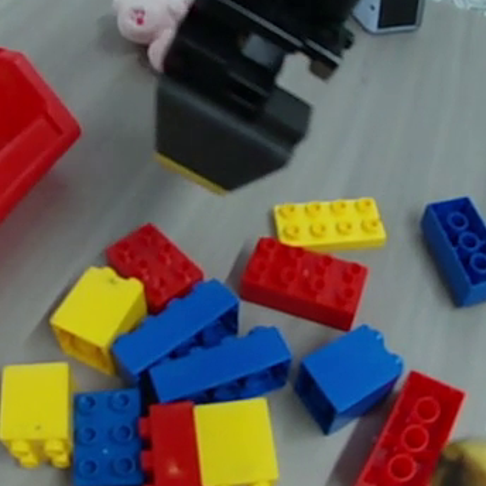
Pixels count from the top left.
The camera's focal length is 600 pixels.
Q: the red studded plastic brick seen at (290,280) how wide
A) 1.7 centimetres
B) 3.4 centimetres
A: B) 3.4 centimetres
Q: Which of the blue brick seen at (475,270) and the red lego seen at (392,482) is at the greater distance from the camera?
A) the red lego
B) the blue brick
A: B) the blue brick
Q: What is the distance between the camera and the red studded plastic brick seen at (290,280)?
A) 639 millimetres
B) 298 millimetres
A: B) 298 millimetres
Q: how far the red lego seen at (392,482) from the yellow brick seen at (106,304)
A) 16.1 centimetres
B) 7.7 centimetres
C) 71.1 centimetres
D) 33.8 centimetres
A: A) 16.1 centimetres
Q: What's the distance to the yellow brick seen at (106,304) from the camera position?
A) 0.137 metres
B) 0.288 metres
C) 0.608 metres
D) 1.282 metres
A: B) 0.288 metres
